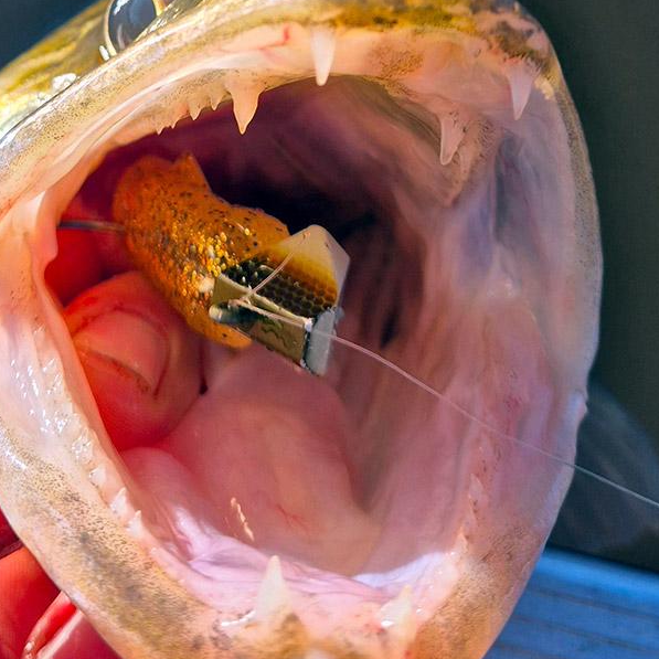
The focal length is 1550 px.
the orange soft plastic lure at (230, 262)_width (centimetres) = 1.7
